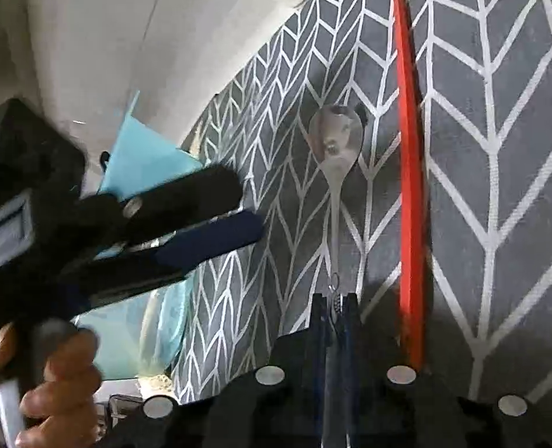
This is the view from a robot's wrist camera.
Prompt: When you look at this picture and think about how far things are from the camera, which would you say is nearer, the light blue basin at x=146, y=162 or the point at x=370, y=382?
Response: the point at x=370, y=382

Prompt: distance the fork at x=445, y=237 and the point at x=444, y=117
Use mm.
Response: I don't see the fork anywhere in the frame.

Prompt: Estimate depth: the red chopstick at x=410, y=167. Use mm.
Response: ~114 mm

